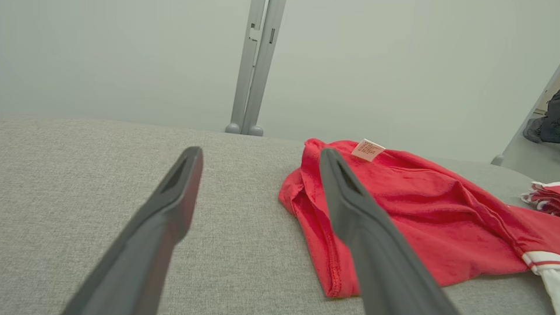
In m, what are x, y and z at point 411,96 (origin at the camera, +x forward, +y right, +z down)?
(0.860, 0.384, -0.180)

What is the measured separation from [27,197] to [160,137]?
6.67 inches

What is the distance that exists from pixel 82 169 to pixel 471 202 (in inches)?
16.21

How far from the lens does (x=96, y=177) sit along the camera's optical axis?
0.894ft

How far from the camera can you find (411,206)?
31.0 cm

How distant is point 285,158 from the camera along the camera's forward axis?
0.406m

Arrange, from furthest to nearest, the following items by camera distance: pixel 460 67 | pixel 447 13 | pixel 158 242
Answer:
pixel 460 67 > pixel 447 13 > pixel 158 242

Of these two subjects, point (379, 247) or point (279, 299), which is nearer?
point (379, 247)

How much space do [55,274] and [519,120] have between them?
132.1cm

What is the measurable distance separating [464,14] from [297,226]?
803 millimetres

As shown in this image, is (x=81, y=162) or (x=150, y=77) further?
(x=150, y=77)

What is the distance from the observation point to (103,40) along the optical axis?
574mm

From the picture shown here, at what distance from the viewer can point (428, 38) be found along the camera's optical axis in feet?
2.533

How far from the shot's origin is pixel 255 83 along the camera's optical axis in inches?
28.28

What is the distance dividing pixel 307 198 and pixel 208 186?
0.348 ft

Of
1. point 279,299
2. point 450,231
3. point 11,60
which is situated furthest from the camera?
point 11,60

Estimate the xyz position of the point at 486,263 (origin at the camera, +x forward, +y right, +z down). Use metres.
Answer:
(0.290, 0.199, 0.102)

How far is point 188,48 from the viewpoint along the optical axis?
631mm

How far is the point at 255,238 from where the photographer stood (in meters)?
0.260

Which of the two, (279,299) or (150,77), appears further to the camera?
(150,77)

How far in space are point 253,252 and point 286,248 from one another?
0.102ft

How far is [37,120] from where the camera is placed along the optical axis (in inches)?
13.44

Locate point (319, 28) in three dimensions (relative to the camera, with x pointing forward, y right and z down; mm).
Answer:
(683, 96, -312)
